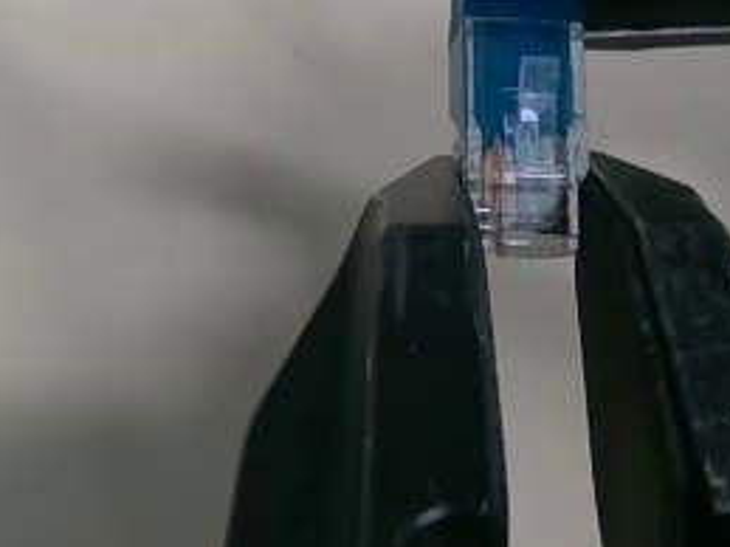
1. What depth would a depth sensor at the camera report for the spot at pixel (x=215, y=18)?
Roughly 173 mm
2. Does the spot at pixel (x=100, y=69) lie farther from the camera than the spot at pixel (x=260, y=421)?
Yes
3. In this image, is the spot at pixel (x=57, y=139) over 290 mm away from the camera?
No
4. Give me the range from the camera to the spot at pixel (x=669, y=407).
Roughly 66 mm
